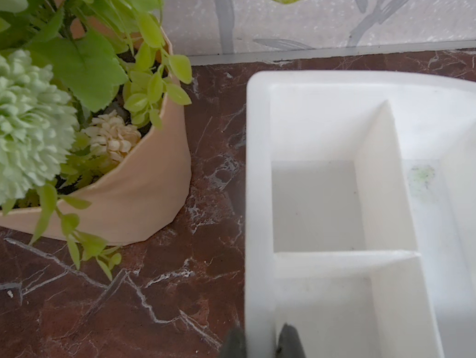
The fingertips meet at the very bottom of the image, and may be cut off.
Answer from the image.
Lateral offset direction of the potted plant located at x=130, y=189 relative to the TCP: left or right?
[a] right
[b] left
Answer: b
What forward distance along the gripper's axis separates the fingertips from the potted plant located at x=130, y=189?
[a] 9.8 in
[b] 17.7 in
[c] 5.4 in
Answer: c
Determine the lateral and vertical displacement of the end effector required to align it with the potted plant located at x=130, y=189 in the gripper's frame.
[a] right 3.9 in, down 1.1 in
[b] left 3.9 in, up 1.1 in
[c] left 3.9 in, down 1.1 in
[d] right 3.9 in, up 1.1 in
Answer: c
